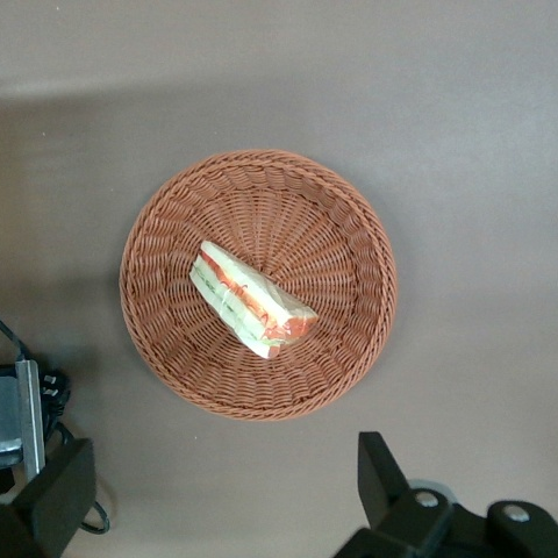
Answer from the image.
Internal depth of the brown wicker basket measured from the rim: 4.3 cm
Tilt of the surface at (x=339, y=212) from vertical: 26°
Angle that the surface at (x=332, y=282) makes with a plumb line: 86°
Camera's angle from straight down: 10°
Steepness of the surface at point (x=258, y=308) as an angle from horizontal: 42°
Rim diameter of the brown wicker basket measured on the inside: 27.7 cm
